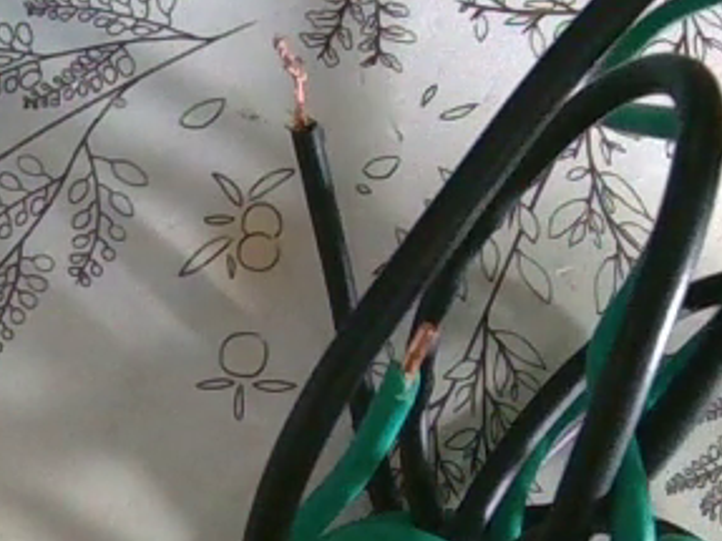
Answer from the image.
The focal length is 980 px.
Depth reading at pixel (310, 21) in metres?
0.129m
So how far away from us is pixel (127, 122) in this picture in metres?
0.117m
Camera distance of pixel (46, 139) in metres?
0.113m
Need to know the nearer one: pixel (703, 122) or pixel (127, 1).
pixel (703, 122)
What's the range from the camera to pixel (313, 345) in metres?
0.117m
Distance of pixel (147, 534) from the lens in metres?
0.104m
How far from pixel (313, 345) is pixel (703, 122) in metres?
0.056m
